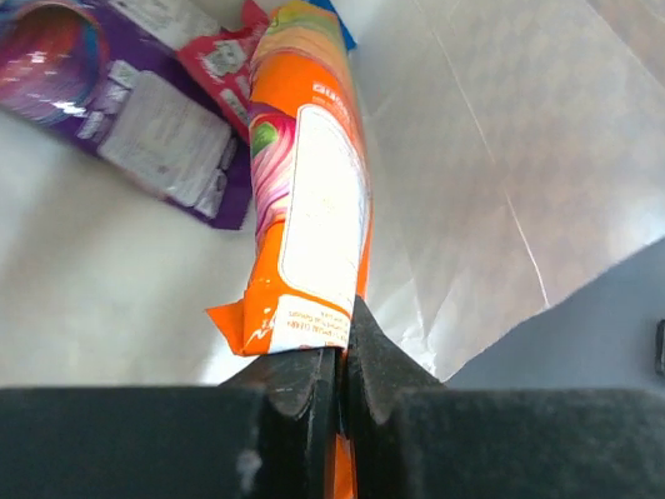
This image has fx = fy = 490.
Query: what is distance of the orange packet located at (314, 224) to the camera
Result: 11.9 centimeters
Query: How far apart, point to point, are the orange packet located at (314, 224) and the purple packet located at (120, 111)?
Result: 19.9 centimeters
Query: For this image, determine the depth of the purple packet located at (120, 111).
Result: 26.9 centimeters
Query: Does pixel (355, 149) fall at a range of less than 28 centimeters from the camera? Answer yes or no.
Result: Yes
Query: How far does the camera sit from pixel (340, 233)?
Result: 12.2 centimeters
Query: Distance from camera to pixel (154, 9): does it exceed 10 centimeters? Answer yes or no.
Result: Yes
